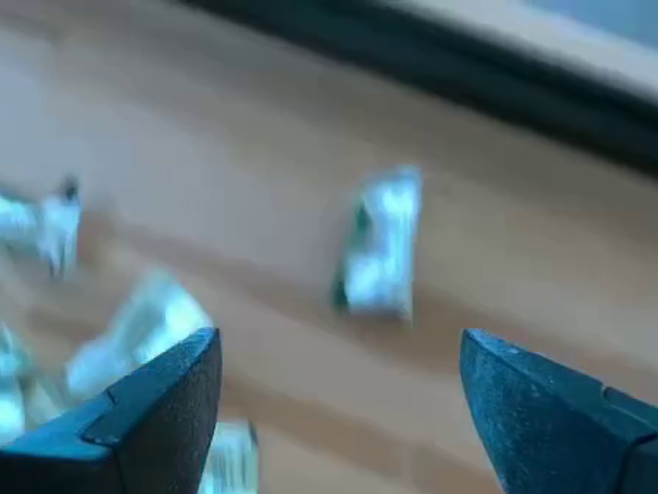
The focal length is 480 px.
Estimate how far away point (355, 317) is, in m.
0.180
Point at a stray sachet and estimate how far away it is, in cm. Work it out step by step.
Pixel: (374, 279)
Edge pixels: (372, 312), (383, 174)
Size in pixels = √((383 - 372)² + (312 - 174)²) = 138 px
Real size ≈ 5.2 cm
Distance from the camera = focal length × real size / size in pixels = 480 × 5.2 / 138 = 18.1 cm
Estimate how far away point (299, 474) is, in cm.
18.2
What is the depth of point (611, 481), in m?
0.062
